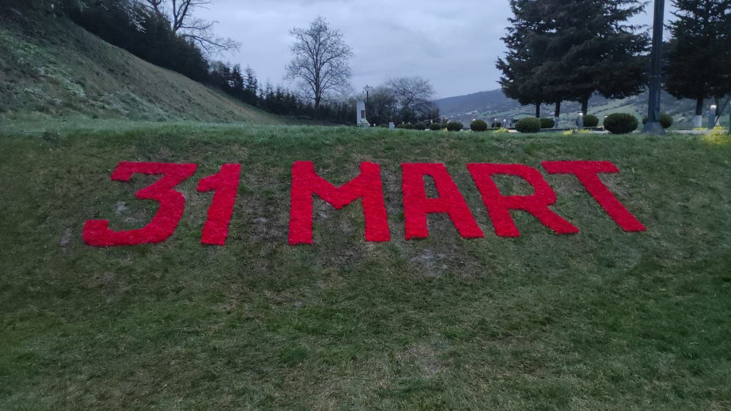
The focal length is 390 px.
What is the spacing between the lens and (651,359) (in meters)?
4.98

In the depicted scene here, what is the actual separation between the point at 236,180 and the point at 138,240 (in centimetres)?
265

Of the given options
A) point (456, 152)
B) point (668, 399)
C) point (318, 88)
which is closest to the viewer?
point (668, 399)

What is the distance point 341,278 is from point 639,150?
411 inches

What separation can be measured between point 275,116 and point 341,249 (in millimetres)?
37395

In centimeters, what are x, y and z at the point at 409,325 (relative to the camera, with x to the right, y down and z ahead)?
(68, 185, 604)

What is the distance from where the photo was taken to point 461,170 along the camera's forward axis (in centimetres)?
1070

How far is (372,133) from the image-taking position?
12.3 m

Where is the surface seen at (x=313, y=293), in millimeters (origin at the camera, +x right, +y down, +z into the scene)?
(-919, 1552, 6922)

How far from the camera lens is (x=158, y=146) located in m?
11.0

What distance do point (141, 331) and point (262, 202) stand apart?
403 centimetres

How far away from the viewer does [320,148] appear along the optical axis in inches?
444

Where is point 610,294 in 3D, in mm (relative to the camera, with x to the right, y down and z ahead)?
(4295, 1555, 6891)

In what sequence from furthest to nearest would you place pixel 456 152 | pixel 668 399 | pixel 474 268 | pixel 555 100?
pixel 555 100 → pixel 456 152 → pixel 474 268 → pixel 668 399

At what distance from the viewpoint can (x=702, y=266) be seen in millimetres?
7805

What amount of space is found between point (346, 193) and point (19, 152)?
851cm

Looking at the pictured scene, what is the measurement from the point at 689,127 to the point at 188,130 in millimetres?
27260

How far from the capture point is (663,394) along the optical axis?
434cm

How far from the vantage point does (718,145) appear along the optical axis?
12.4 meters

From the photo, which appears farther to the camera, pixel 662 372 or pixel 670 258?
pixel 670 258

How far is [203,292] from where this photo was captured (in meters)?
6.86

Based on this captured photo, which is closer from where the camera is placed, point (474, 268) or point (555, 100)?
point (474, 268)

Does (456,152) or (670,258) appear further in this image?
(456,152)
